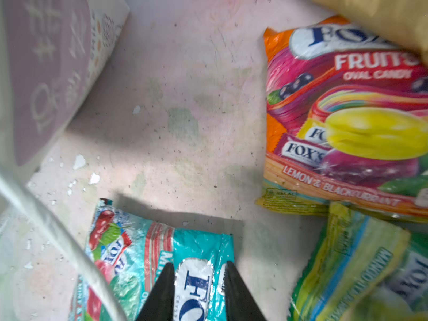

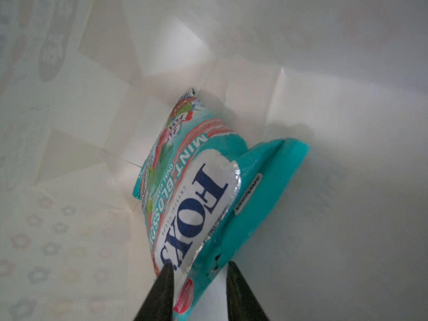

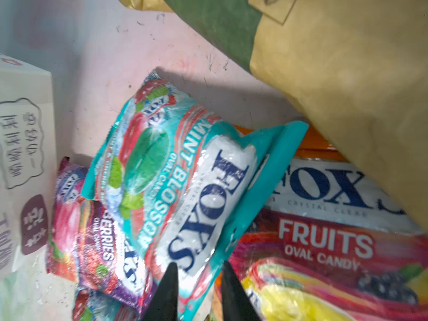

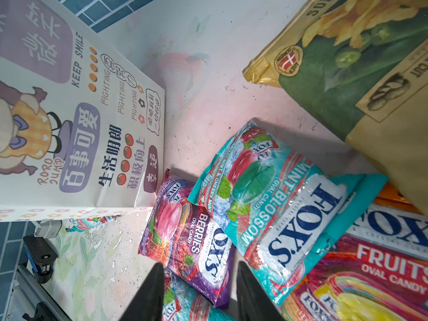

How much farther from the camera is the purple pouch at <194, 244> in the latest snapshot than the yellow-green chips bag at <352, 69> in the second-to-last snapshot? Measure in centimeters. 17.5
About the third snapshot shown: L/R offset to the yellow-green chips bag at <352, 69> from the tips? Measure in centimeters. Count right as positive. 5.5
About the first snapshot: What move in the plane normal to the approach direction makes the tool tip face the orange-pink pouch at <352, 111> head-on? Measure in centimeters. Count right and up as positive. 10.1, 6.6
